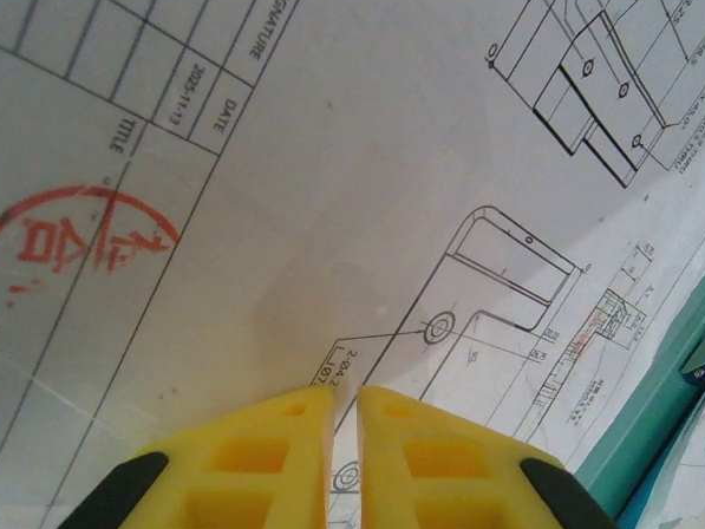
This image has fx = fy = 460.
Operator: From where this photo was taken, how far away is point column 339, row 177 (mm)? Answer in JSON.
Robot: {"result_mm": 72}
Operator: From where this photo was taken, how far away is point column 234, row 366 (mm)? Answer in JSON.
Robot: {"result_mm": 77}
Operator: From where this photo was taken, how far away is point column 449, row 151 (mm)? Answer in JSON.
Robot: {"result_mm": 81}
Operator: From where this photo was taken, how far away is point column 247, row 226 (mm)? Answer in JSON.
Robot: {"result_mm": 67}
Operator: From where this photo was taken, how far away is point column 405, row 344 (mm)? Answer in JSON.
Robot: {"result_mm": 97}
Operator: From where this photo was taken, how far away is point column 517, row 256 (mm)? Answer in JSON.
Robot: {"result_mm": 104}
